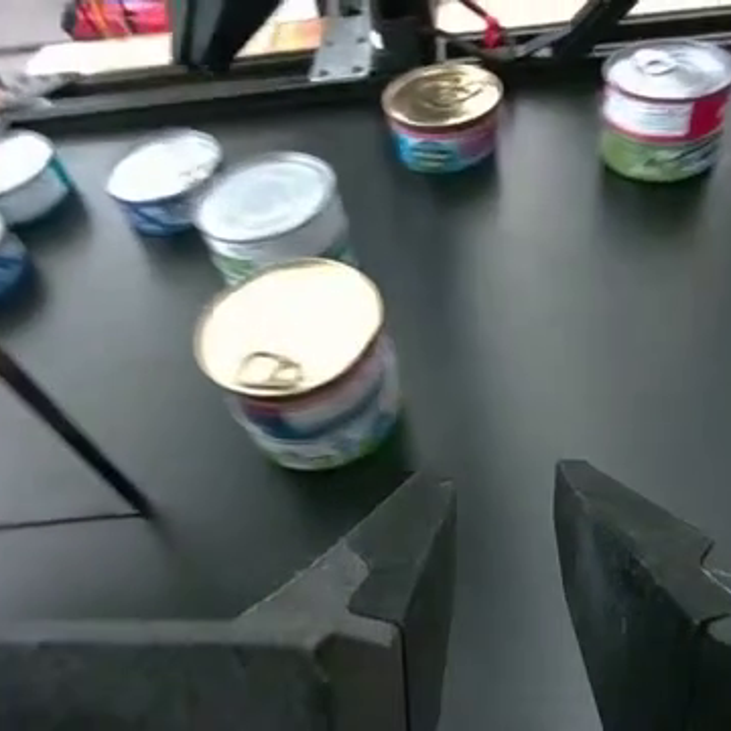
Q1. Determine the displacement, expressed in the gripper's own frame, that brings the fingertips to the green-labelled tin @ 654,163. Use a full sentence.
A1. In the gripper's frame, the offset from the fingertips to the green-labelled tin @ 654,163 is 13.1 cm to the right, 3.6 cm up and 37.5 cm forward.

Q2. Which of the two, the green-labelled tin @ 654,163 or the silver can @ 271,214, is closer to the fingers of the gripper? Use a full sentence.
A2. Relative to the fingertips, the closer of the green-labelled tin @ 654,163 and the silver can @ 271,214 is the silver can.

